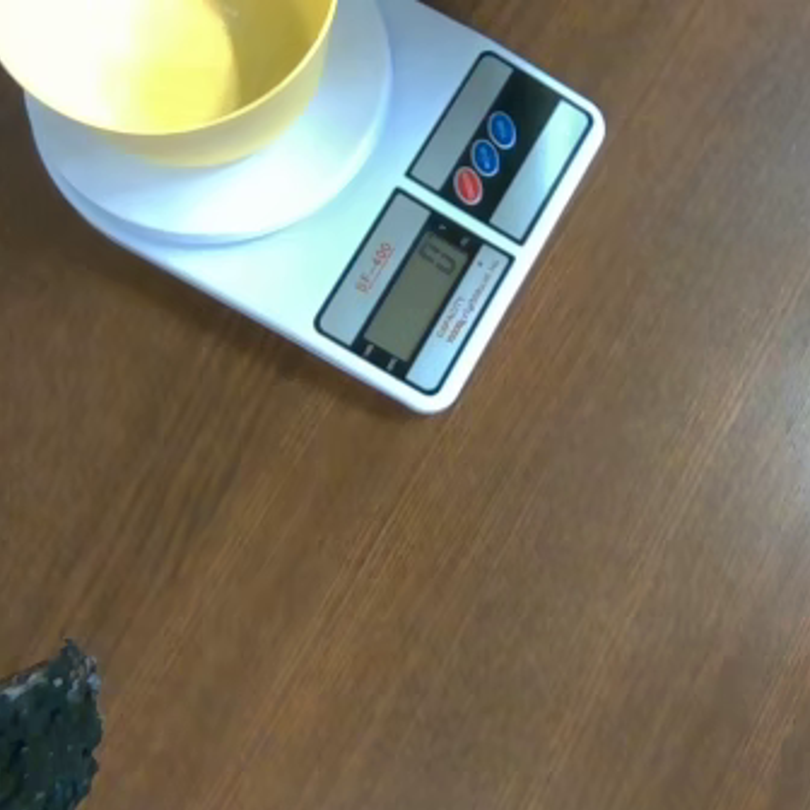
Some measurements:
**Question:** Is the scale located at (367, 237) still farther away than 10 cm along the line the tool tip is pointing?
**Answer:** yep

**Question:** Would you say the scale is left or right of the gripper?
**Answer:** left

